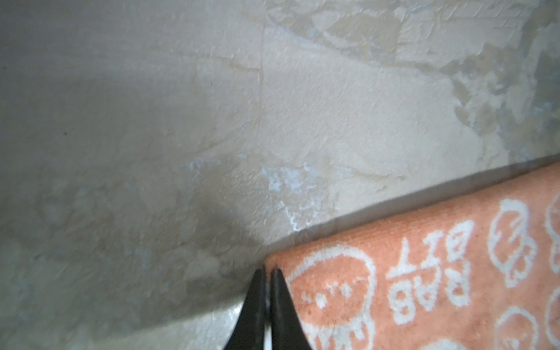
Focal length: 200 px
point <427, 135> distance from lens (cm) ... 11.3
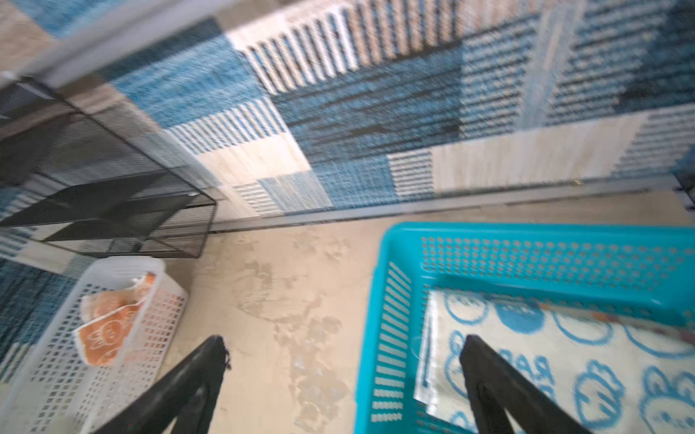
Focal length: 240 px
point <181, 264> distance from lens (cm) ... 60.7
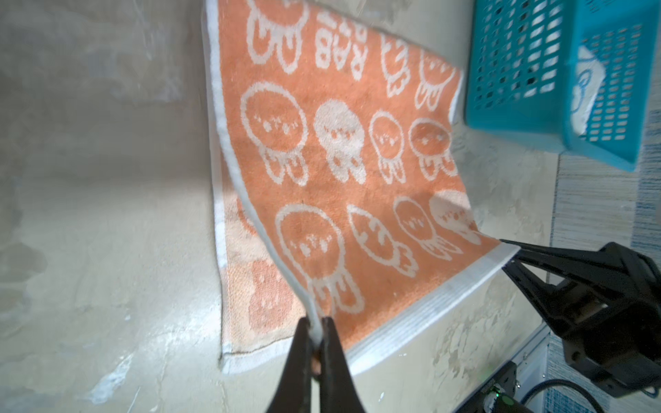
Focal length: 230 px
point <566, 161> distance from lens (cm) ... 51.4
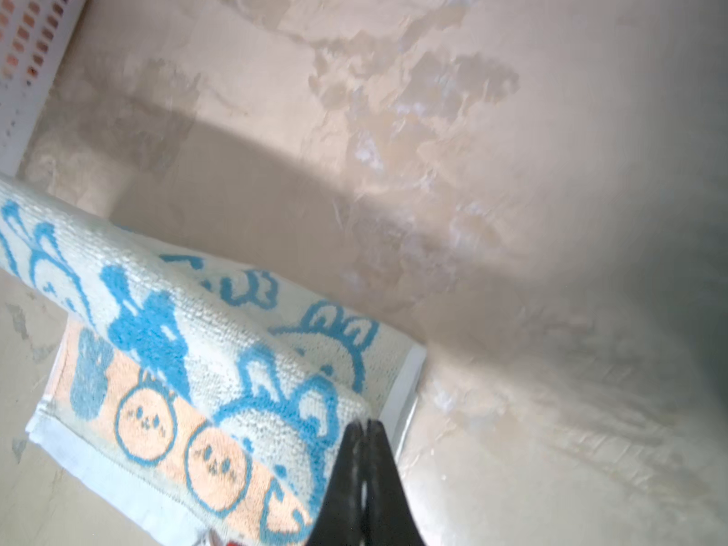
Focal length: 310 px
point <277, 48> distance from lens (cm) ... 21.1
